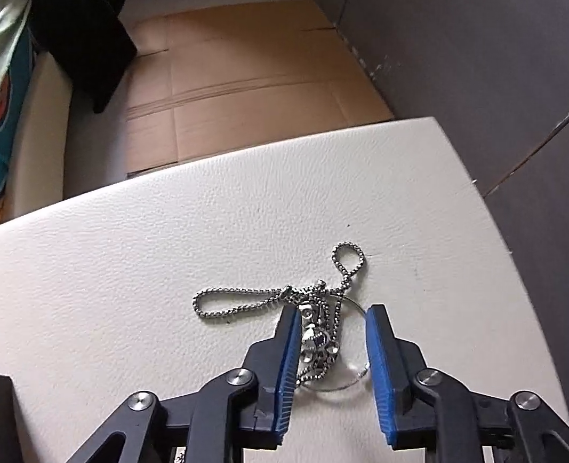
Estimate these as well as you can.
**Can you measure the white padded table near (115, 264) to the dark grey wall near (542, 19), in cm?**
62.1 centimetres

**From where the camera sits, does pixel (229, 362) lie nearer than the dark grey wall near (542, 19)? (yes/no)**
Yes

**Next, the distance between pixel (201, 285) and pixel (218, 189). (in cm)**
5.5 centimetres

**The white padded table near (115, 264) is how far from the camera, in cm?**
16.2 centimetres

